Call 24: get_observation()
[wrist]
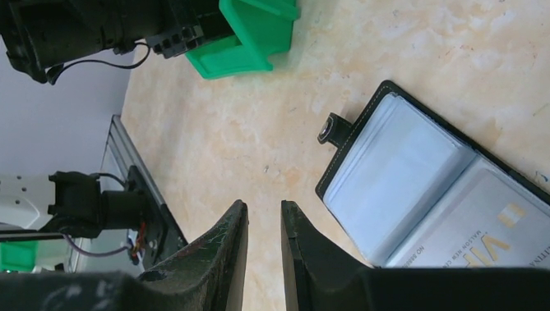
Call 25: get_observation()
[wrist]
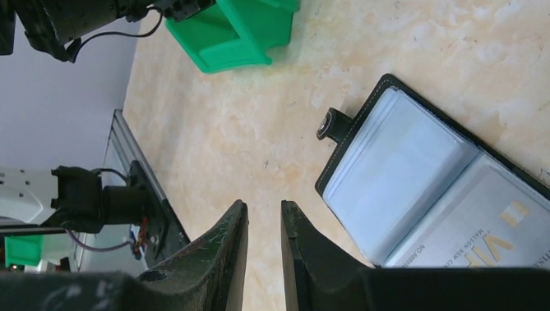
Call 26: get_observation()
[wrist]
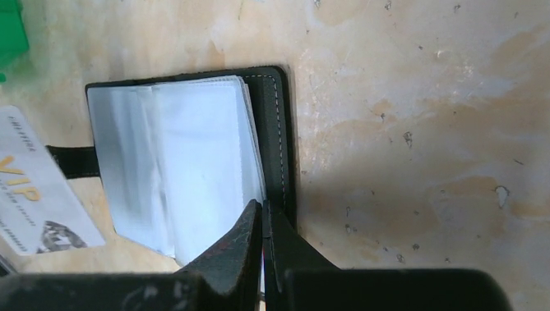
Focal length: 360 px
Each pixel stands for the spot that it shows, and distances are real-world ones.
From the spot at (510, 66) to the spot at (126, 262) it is 0.258 m.
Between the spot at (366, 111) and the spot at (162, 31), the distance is 0.111 m.
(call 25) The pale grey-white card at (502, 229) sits 0.173 m from the camera.
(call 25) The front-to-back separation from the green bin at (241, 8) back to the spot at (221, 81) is 0.139 m.
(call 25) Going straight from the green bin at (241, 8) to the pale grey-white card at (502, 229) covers 0.236 m.
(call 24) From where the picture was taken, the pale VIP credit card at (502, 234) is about 0.177 m away.
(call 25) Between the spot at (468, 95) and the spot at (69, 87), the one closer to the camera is the spot at (468, 95).
